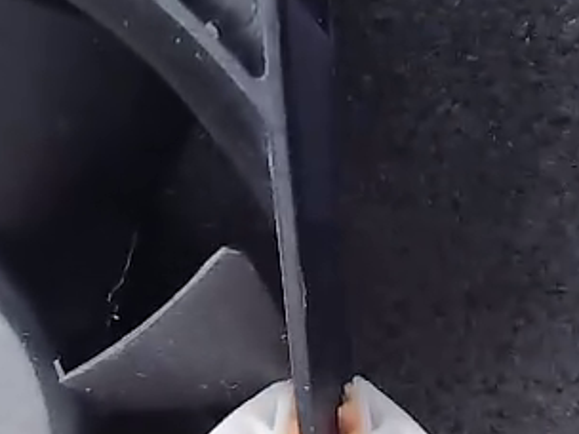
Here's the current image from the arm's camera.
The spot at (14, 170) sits 89 millimetres from the camera.
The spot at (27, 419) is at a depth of 90 millimetres.
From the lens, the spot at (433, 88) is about 108 millimetres away.
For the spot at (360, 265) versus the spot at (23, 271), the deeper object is the spot at (360, 265).
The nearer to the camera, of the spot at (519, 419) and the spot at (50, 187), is the spot at (50, 187).
